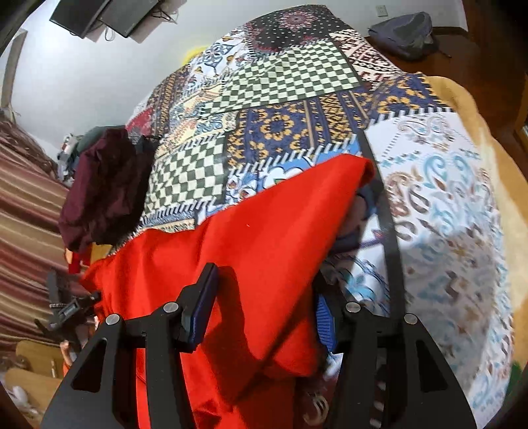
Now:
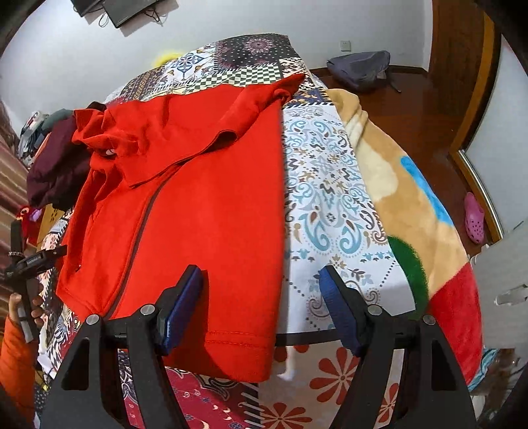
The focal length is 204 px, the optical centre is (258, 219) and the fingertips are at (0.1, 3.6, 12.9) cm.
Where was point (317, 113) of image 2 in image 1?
[447, 133]
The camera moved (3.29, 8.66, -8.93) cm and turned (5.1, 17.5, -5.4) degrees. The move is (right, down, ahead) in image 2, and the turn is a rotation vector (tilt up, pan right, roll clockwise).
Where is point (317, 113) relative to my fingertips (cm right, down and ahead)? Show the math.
In image 1: (447, 133)
Lens distortion: large, but it has little effect on this depth
Corrected for the turn = (447, 133) rotated by (-5.1, -17.5, 5.4) degrees = (356, 179)
Shift in y = 179 - 113 = 66 px
Pixels from centre = 179 - 219 = -40 px
Depth = (focal length * move down - pixels from centre * move ahead) / shift = (204 * 8.66 - (-40) * (-8.93)) / 66 = (1766.64 - 357.2) / 66 = 1409.44 / 66 = 21.4 cm
Right of the camera ≈ 7.1 cm
Down from the camera ≈ -12.7 cm
Offset = (right, down, depth) - fingertips = (7.1, -12.7, 21.4) - (0.1, 3.6, 12.9) = (7.0, -16.3, 8.5) cm
Between the fingers? no
